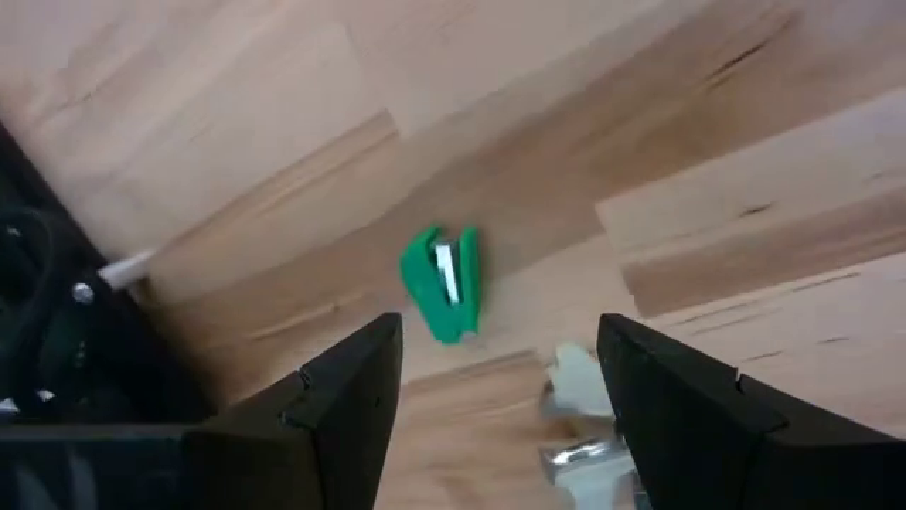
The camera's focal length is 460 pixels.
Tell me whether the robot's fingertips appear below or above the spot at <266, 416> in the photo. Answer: Above.
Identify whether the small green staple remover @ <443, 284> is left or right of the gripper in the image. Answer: Left.
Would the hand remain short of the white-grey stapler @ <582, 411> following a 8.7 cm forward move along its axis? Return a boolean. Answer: False
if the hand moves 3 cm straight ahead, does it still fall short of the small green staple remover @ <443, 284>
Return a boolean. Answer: True
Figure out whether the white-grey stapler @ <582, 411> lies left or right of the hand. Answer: Right.
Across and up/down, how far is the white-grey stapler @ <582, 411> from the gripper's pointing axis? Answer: Right by 3.9 cm, down by 6.2 cm.
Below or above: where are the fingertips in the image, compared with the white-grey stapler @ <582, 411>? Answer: Above.
